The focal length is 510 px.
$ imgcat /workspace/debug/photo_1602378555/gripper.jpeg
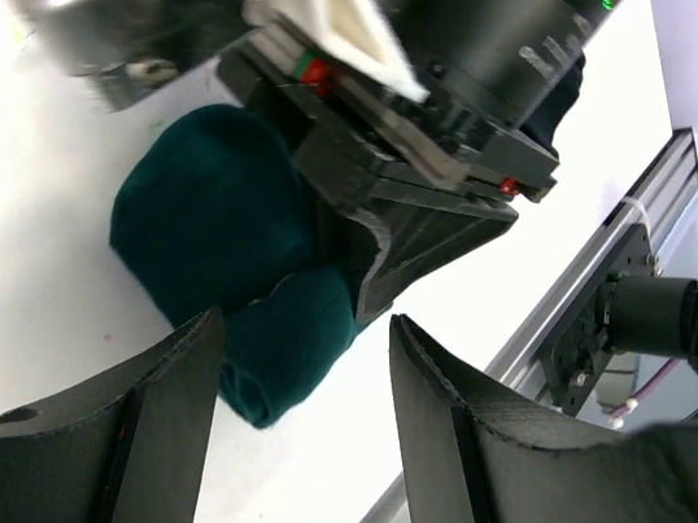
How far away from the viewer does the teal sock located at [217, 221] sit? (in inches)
approx. 7.7 inches
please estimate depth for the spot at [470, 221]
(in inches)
approx. 7.2 inches
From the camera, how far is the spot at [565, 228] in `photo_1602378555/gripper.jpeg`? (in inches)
approx. 15.9 inches
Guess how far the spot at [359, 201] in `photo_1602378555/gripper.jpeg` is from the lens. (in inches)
approx. 4.5 inches
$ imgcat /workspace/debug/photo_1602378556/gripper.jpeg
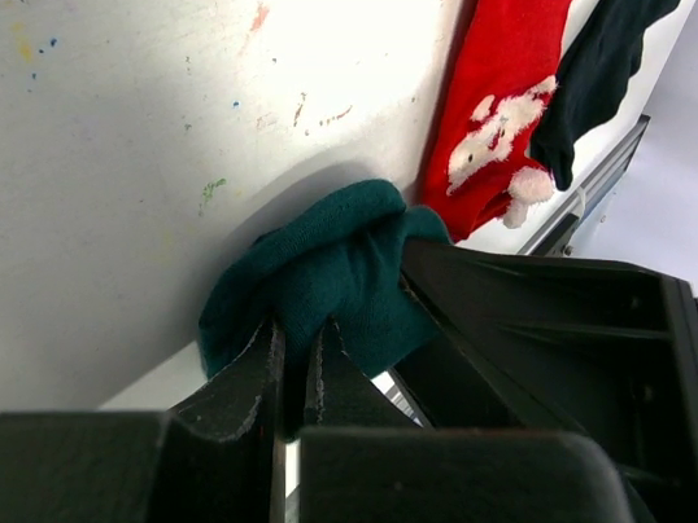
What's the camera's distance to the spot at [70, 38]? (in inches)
approx. 3.1 inches
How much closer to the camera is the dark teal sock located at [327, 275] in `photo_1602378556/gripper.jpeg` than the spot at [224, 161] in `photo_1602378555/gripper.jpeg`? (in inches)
2.1 inches
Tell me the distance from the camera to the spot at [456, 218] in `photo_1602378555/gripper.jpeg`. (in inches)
approx. 7.0 inches
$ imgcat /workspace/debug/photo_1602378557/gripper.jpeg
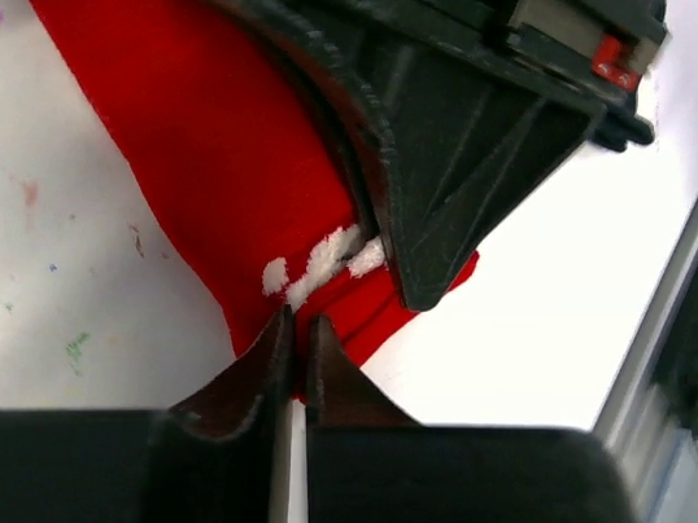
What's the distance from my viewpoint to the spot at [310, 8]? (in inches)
approx. 3.2 inches
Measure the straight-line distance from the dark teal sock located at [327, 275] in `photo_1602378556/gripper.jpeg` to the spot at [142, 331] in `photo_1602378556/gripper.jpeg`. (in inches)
approx. 2.0 inches
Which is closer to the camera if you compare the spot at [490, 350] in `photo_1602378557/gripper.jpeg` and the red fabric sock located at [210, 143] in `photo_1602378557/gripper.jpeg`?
the red fabric sock located at [210, 143] in `photo_1602378557/gripper.jpeg`
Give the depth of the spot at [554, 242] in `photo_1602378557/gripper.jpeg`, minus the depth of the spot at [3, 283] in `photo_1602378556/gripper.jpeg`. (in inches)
6.1 inches
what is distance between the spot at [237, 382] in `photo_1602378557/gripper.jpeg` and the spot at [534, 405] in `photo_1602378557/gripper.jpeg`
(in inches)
approx. 7.2 inches
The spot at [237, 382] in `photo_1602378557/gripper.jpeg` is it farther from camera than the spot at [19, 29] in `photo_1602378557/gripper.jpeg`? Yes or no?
no
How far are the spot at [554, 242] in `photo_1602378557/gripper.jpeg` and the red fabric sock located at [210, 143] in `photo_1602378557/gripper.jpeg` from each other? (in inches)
approx. 6.8 inches
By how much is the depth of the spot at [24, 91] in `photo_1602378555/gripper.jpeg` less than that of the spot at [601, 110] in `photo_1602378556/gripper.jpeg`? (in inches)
6.5 inches
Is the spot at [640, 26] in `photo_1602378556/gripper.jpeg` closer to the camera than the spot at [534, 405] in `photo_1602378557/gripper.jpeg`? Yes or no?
no
